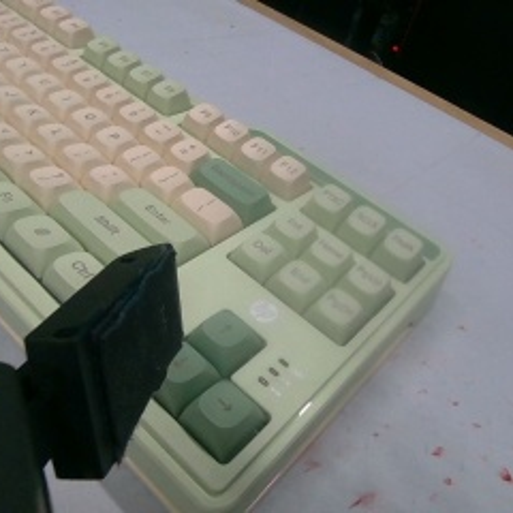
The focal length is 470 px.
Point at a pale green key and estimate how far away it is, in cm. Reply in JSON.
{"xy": [110, 238], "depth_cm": 16.5}
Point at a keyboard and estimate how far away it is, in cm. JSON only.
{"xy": [52, 159], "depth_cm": 19.7}
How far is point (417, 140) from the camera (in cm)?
38.4
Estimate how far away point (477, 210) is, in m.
0.324
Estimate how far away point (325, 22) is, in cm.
157.0
